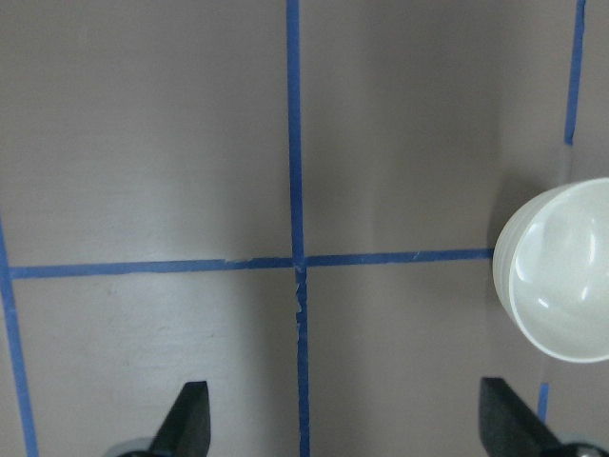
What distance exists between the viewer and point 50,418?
0.402m

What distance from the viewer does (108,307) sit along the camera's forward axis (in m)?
0.385

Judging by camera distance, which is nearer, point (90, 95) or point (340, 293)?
point (90, 95)

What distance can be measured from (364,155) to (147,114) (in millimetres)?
180

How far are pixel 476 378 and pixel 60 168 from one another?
42.5 centimetres

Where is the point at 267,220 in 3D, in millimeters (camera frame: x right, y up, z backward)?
(-38, 6, -384)

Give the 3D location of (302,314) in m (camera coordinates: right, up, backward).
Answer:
(-0.009, -0.080, -0.408)

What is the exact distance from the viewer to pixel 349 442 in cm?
44.4

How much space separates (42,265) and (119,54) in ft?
0.603

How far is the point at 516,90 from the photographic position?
1.248 ft

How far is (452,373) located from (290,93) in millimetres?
308

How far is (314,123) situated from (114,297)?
22.7 centimetres

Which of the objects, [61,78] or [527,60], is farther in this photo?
[527,60]

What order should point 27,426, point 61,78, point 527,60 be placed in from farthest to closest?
1. point 27,426
2. point 527,60
3. point 61,78

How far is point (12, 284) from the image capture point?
14.64 inches

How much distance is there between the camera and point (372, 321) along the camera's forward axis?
41.8 centimetres

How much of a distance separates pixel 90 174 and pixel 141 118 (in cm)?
6.2

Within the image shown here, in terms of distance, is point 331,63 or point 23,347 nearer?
point 331,63

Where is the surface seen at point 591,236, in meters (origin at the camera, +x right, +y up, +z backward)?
(0.260, -0.009, -0.414)

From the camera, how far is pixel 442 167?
1.281 feet

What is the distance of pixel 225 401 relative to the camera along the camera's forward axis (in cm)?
41.7

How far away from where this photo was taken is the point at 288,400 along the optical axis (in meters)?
0.426

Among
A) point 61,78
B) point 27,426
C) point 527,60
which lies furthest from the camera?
point 27,426
